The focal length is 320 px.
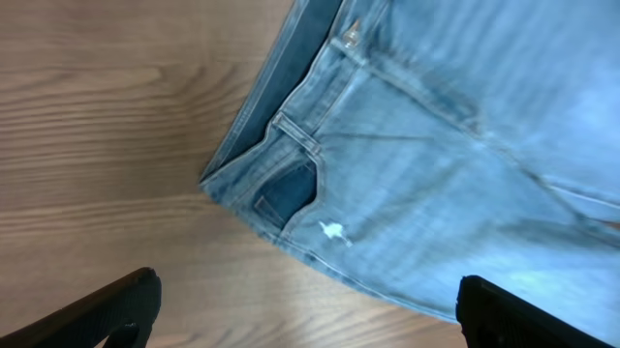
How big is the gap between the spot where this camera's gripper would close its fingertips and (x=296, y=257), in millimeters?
259

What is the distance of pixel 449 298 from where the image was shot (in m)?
0.387

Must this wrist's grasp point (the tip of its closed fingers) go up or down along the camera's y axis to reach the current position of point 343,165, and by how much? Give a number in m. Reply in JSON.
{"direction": "up", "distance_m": 0.043}

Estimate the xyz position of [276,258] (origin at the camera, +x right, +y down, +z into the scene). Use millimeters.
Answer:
(-38, 92, 345)

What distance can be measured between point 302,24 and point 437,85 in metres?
0.149

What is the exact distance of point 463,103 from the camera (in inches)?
13.04

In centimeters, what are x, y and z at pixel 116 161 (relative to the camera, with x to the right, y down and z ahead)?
(-18.6, -1.2, 29.9)

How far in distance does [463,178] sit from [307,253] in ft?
0.636

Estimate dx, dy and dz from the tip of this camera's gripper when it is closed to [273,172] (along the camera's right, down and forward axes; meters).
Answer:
(-0.037, -0.036, 0.225)

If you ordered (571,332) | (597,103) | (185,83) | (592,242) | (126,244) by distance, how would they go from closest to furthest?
(571,332) → (185,83) → (126,244) → (597,103) → (592,242)

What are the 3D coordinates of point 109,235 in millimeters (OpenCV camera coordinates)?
(-203, 61, 315)

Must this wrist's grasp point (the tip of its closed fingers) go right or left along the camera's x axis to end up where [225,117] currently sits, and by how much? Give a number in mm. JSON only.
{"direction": "left", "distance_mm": 82}

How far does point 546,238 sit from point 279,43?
0.391m

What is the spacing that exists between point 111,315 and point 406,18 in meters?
0.327

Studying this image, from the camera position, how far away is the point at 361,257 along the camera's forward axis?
0.358m

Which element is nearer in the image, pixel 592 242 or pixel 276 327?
pixel 276 327

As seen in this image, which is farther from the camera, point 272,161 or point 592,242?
point 592,242

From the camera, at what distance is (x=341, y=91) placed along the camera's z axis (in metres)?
0.312

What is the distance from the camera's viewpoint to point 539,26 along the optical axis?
323 mm

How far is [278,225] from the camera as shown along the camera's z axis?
33.5cm

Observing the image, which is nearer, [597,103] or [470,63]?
[470,63]

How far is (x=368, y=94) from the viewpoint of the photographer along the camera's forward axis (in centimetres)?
31.6

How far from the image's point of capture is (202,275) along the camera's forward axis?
0.338 metres

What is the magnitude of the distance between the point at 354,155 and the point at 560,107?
240mm

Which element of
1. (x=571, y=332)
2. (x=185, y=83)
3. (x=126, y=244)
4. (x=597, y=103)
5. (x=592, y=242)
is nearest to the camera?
(x=571, y=332)

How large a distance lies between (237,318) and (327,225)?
0.149m

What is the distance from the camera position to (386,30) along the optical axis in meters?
0.304
